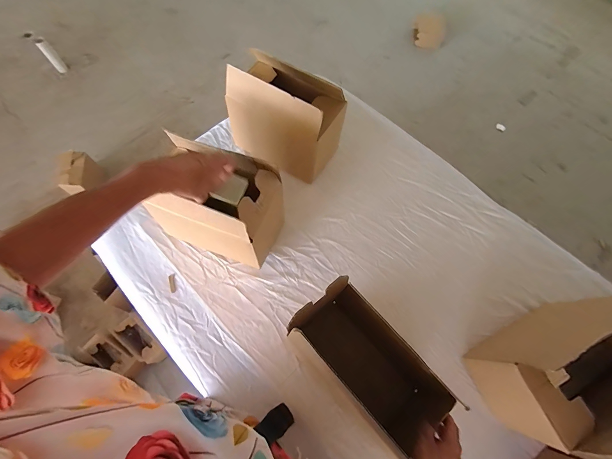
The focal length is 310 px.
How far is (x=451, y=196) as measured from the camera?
29.77 inches

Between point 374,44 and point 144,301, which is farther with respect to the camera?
point 374,44

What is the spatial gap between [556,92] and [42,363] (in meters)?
2.636

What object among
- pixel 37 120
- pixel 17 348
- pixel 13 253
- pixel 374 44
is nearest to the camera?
pixel 17 348

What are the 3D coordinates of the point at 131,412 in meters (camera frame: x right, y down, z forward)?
(-0.135, 0.142, 0.241)

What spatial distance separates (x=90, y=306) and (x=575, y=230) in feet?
7.586

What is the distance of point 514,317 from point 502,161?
138.0 cm

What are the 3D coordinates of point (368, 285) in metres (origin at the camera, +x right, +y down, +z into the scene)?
(0.137, 0.124, 0.683)

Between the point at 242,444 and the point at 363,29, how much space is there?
2.233 m

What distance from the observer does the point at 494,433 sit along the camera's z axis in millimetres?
565

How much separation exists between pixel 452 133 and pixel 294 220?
1.464 m

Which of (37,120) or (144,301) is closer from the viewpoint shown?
(144,301)

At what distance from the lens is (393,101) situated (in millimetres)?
1793

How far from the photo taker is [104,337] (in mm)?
1125

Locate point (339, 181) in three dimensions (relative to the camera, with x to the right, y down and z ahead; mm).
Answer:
(83, -121, 780)

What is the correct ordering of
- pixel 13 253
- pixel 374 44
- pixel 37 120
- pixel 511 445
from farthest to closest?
pixel 374 44
pixel 37 120
pixel 511 445
pixel 13 253

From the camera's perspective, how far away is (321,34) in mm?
1904

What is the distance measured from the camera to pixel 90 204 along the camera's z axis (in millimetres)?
356

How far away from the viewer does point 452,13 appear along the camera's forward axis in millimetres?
2161

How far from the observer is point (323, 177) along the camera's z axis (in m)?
0.780

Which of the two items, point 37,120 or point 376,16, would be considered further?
point 376,16

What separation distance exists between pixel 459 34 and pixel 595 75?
926mm

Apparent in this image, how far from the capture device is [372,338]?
1.962ft
